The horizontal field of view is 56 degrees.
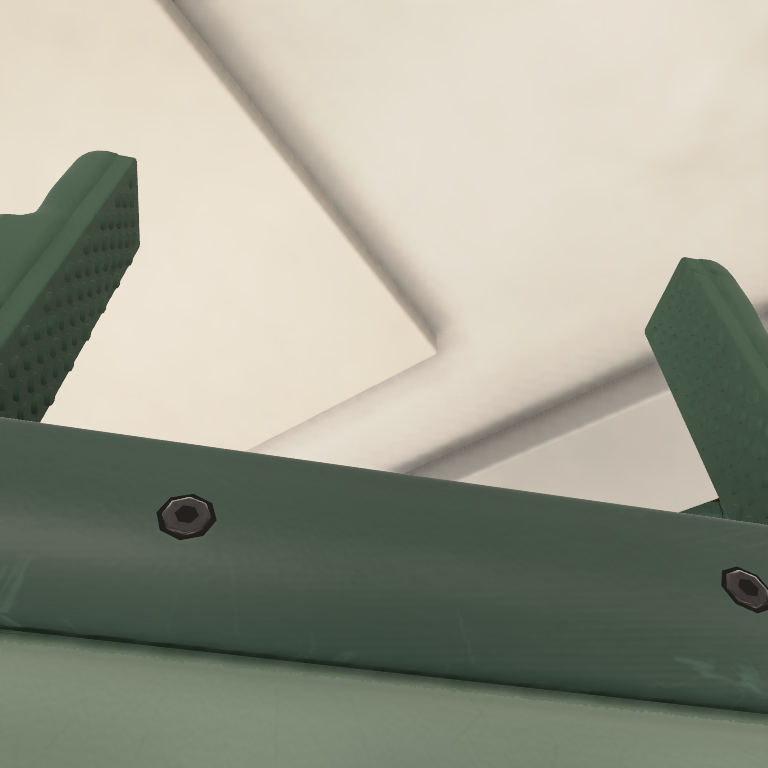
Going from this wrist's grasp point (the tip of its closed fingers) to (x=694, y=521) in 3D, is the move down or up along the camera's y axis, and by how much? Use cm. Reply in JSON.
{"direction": "down", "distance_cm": 4.1}

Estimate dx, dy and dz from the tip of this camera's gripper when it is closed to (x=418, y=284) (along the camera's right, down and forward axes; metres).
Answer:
(0.008, -0.013, 0.141)

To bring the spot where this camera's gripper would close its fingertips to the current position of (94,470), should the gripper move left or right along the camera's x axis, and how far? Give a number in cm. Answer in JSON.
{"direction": "left", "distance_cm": 3.1}

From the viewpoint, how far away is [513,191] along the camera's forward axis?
265 millimetres

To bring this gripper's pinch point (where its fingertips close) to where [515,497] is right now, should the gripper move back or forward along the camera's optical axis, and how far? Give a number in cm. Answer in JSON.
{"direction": "back", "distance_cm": 8.1}

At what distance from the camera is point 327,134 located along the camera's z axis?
252 millimetres

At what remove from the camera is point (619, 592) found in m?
0.062

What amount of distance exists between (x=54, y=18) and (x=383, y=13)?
0.100 metres

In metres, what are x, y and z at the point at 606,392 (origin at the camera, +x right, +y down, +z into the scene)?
(0.099, 0.004, 0.320)

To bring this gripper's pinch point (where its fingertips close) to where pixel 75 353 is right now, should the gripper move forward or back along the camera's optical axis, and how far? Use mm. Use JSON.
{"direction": "back", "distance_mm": 31}

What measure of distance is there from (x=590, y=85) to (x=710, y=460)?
0.523 feet

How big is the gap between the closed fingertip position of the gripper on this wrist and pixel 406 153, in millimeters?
119

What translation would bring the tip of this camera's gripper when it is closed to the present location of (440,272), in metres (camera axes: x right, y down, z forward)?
(0.017, -0.017, 0.138)

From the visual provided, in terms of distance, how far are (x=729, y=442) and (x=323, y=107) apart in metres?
0.180

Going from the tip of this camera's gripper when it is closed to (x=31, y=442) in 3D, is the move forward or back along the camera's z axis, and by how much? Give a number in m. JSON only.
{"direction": "back", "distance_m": 0.087}

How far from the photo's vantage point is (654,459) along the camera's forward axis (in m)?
0.326

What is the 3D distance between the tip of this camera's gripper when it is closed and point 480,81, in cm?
11.8

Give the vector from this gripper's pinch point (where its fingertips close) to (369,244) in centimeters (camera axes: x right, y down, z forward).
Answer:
(-1.1, -2.7, 13.0)

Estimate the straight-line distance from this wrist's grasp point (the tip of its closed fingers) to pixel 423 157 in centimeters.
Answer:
12.0

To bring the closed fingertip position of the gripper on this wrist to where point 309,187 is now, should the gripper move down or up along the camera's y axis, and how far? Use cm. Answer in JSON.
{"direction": "up", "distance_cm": 4.2}
